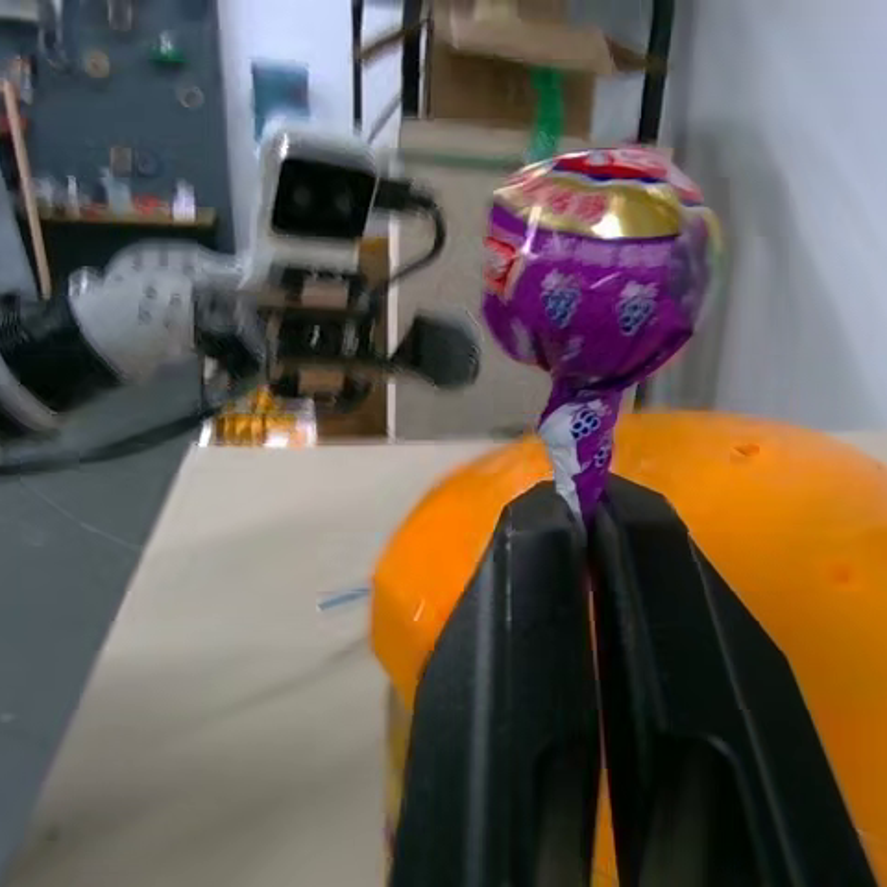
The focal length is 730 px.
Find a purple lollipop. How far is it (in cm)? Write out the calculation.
Pixel: (603, 239)
Endpoints: (489, 262), (666, 361)
Apparent size = √((666 - 489)² + (361 - 262)²) = 203 px
True size ≈ 2.4 cm
Distance from the camera = focal length · true size / apparent size = 730 · 2.4 / 203 = 8.6 cm
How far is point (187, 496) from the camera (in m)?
0.556
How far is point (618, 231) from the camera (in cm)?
8.3
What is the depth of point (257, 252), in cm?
29.0
